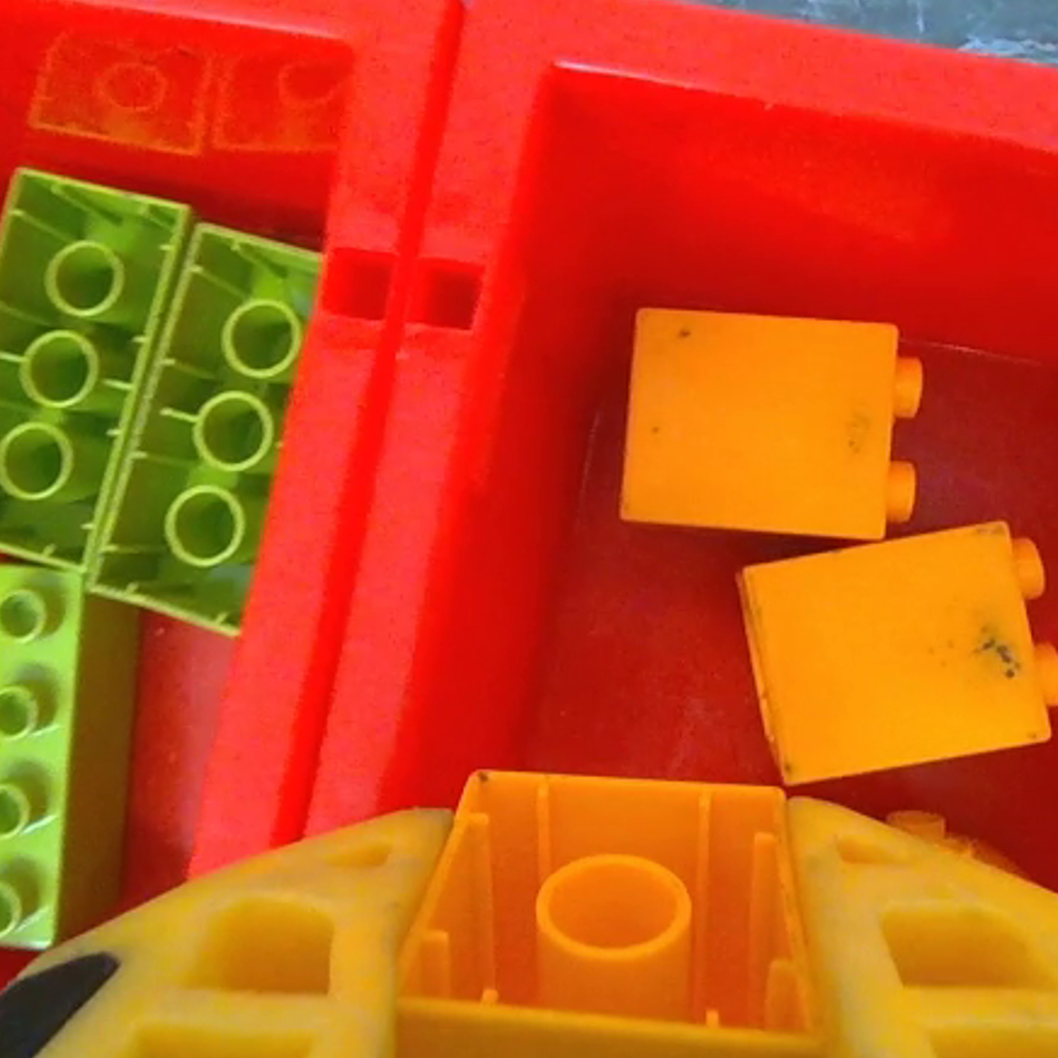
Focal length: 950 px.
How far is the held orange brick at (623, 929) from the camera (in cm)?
6.8
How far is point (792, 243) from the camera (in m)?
0.128
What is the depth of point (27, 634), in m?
0.154
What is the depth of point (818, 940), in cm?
6.3
